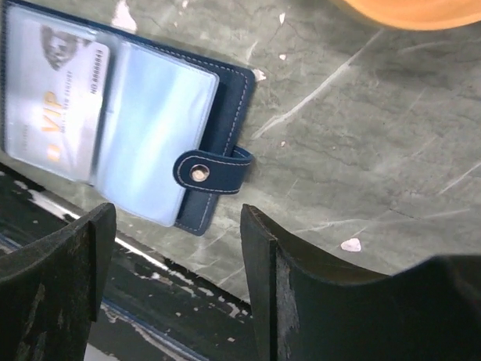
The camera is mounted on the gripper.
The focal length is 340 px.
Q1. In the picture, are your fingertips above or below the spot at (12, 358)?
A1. above

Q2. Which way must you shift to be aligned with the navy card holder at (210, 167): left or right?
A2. right

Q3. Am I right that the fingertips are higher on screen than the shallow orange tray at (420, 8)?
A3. no

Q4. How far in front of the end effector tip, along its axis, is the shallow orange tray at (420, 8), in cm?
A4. roughly 5.7 cm

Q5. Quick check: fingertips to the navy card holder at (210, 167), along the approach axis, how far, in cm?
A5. roughly 3.7 cm

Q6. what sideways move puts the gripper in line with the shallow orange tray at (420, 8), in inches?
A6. 3.9 in right

